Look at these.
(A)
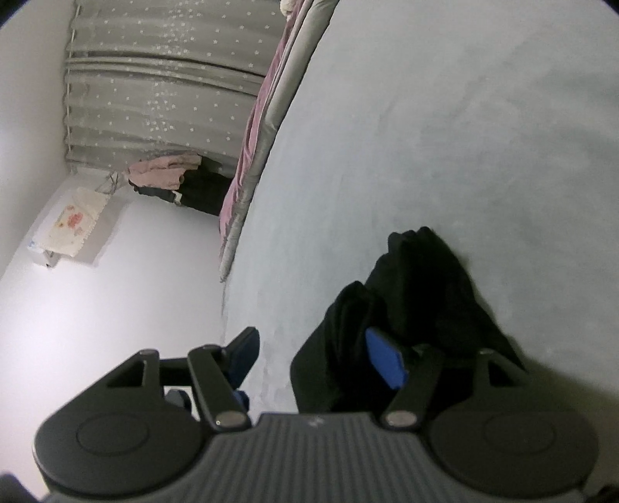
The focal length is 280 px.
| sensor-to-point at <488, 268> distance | 0.1 m |
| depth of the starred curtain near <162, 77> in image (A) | 1.8 m |
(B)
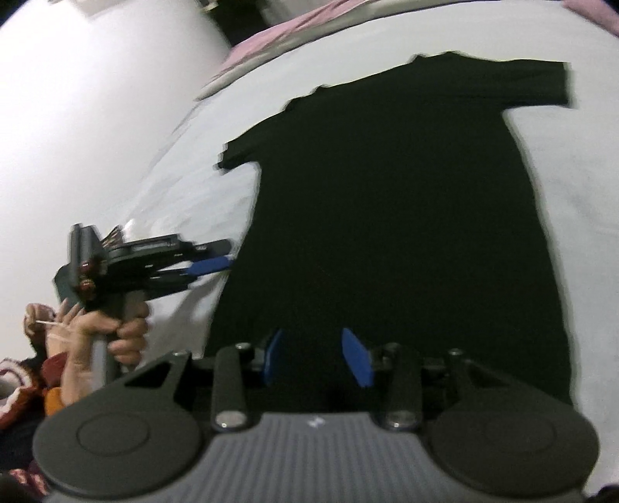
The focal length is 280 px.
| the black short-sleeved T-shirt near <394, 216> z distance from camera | 0.3 m |
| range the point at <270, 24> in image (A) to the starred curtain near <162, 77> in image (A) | 1.0 m |
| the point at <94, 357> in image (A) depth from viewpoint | 1.6 m |
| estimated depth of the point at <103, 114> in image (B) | 1.3 m |
